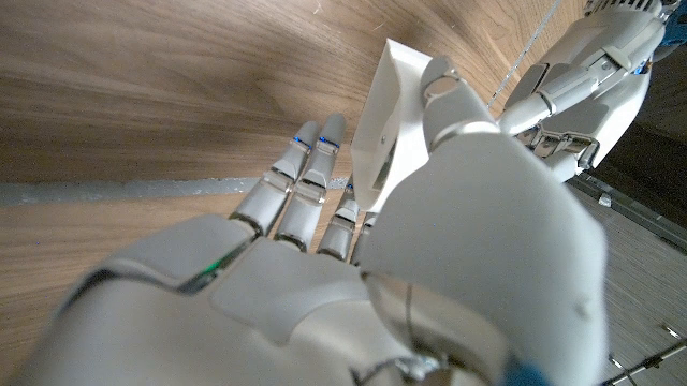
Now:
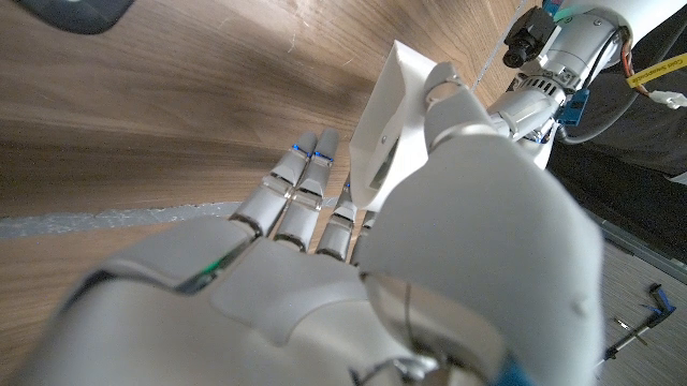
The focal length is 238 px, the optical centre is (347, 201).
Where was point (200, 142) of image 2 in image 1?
[222, 112]
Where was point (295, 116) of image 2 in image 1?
[320, 87]
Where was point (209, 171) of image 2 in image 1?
[232, 144]
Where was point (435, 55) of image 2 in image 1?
[478, 20]
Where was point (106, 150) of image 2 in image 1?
[131, 118]
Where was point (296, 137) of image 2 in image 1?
[321, 111]
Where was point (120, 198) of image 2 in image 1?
[146, 168]
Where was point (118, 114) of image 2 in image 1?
[141, 79]
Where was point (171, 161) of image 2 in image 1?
[194, 132]
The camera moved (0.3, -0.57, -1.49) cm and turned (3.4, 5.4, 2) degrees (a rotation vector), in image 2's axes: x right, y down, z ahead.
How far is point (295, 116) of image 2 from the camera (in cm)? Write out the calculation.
Match in image 1: (320, 87)
Lens distortion: small, but non-square pixels can throw off triangulation
Estimated depth ≈ 26.2 cm
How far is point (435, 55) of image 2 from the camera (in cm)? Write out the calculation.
Match in image 1: (478, 20)
Lens distortion: small, but non-square pixels can throw off triangulation
Estimated depth ≈ 36.9 cm
